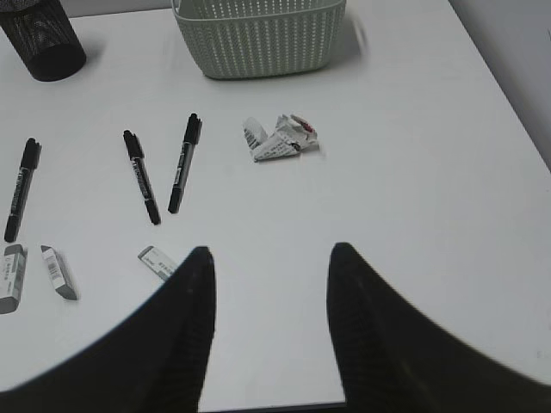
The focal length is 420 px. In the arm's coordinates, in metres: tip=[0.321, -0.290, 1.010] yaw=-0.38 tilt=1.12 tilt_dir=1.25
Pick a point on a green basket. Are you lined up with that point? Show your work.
Green basket: at (258, 33)
Spot straight below the gripper: below the picture
Gap right in the picture ≈ -0.026 m
Gap up in the picture ≈ 0.377 m
Picture right, in the arm's axes = (cos(yaw), sin(yaw)) = (cos(-0.38), sin(-0.38)) = (0.929, -0.371)
Picture up, in the arm's axes = (-sin(yaw), cos(yaw)) = (0.371, 0.929)
Move = gap right * picture right + gap up * picture up = -0.026 * (0.929, -0.371) + 0.377 * (0.371, 0.929) = (0.116, 0.360) m
Goal = tip + move = (0.321, -0.290) + (0.116, 0.360) = (0.437, 0.070) m
Distance to move = sqrt(0.116^2 + 0.360^2) = 0.378 m
Lined up (within 0.02 m)? 0.378 >= 0.02, so no
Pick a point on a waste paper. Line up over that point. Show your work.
Waste paper: at (280, 138)
Spot straight below the gripper: below the picture
Gap right in the picture ≈ -0.011 m
Gap up in the picture ≈ 0.262 m
Picture right, in the arm's axes = (cos(yaw), sin(yaw)) = (cos(-0.38), sin(-0.38)) = (0.929, -0.371)
Picture up, in the arm's axes = (-sin(yaw), cos(yaw)) = (0.371, 0.929)
Move = gap right * picture right + gap up * picture up = -0.011 * (0.929, -0.371) + 0.262 * (0.371, 0.929) = (0.087, 0.247) m
Goal = tip + move = (0.321, -0.290) + (0.087, 0.247) = (0.408, -0.043) m
Distance to move = sqrt(0.087^2 + 0.247^2) = 0.262 m
Already lined up (within 0.02 m)? 0.262 >= 0.02, so no
